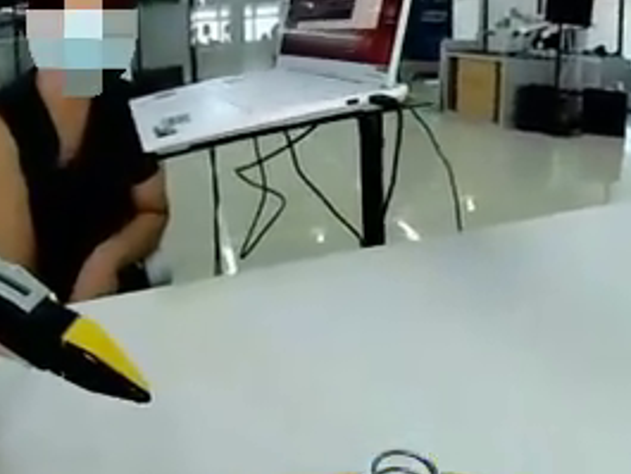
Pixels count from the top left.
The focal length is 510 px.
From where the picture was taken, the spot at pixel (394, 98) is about 50.4 centimetres away.
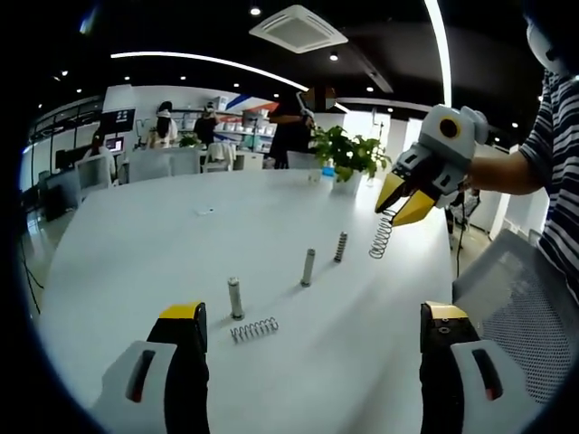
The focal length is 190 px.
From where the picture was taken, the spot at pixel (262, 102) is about 433.7 centimetres away.
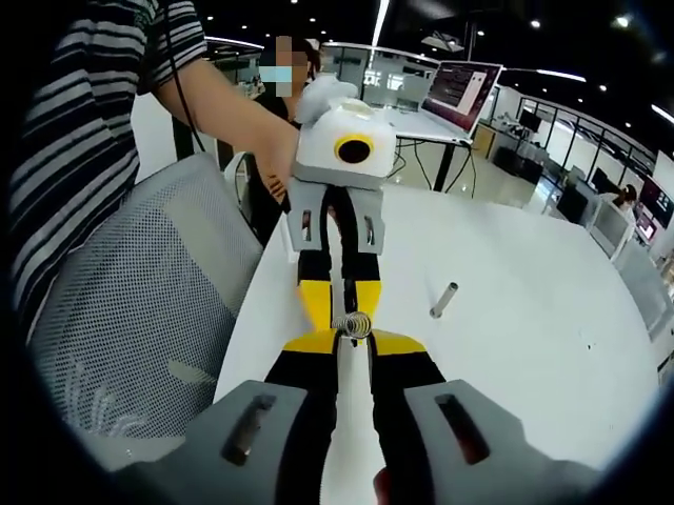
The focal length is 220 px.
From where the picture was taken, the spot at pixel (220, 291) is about 24.5 centimetres away.
